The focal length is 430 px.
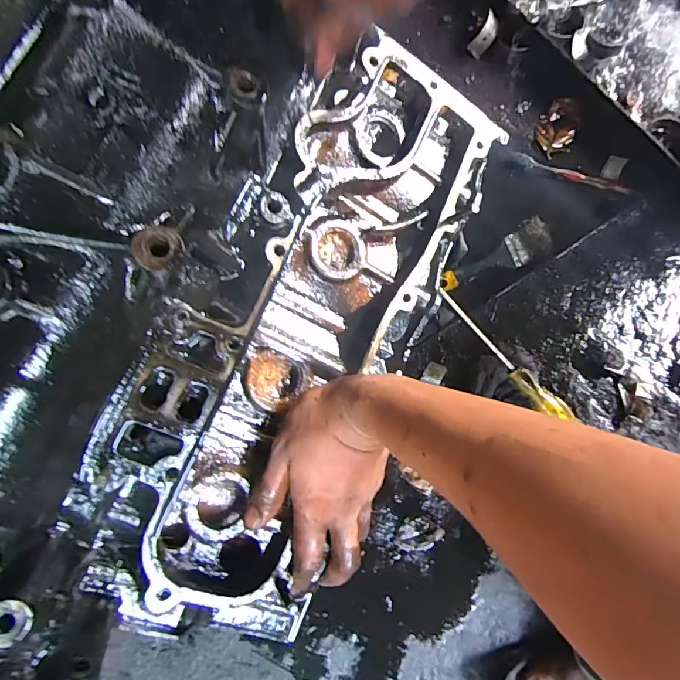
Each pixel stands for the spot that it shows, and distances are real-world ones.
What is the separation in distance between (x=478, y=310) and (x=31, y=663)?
524 millimetres

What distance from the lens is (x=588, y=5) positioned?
2.211 feet

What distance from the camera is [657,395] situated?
53.7cm

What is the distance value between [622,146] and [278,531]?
655 mm

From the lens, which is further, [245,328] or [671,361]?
[671,361]

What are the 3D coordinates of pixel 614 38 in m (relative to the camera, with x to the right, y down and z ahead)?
(0.428, -0.469, 0.668)

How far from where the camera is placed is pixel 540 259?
533 millimetres

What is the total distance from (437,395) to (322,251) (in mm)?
165

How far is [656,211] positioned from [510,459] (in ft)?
1.929

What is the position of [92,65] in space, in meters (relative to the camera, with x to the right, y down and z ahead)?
(-0.121, -0.134, 0.210)

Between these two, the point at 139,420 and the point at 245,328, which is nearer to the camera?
the point at 139,420

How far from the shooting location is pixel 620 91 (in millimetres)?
641

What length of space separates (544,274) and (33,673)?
0.613 meters

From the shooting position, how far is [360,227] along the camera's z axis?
352 mm

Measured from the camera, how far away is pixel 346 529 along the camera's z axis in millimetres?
300

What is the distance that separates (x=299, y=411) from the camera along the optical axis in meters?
0.295

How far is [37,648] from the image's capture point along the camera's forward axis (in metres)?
0.199

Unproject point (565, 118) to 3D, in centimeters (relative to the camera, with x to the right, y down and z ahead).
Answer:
(32.5, -31.8, 61.7)

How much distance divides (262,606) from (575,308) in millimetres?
505

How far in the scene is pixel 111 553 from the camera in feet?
0.902

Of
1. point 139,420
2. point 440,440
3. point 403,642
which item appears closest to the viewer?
point 440,440

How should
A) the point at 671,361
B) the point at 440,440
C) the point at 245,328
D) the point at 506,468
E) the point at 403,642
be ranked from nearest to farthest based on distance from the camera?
1. the point at 506,468
2. the point at 440,440
3. the point at 245,328
4. the point at 403,642
5. the point at 671,361

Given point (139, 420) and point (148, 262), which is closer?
point (148, 262)
